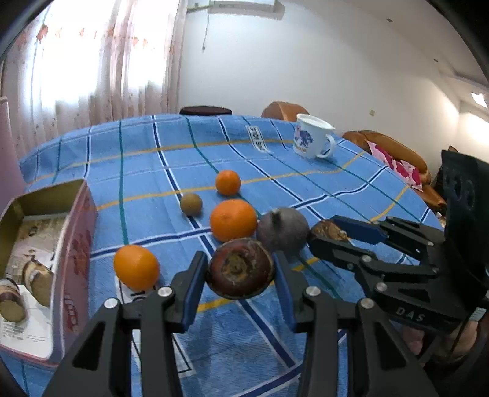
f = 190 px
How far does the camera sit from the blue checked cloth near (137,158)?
About 12.1 in.

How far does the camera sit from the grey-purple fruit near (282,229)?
About 6.2 in.

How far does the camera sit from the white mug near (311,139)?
About 16.0 in.

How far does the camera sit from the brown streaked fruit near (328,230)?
About 5.6 in.

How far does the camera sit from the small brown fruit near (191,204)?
About 8.0 in.

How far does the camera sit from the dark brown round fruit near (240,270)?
About 4.0 in.

